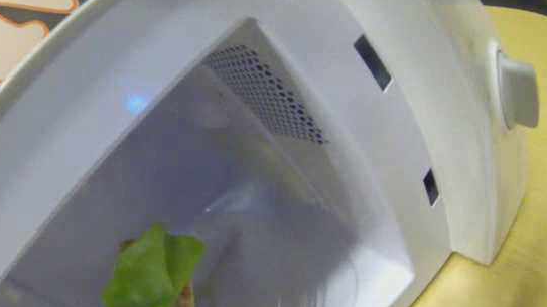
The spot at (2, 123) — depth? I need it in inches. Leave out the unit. 2.1
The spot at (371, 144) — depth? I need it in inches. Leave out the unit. 5.2
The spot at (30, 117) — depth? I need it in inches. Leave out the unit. 2.2
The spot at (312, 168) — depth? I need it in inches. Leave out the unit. 7.3
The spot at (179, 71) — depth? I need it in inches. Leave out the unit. 3.1
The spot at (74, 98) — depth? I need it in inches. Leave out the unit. 2.5
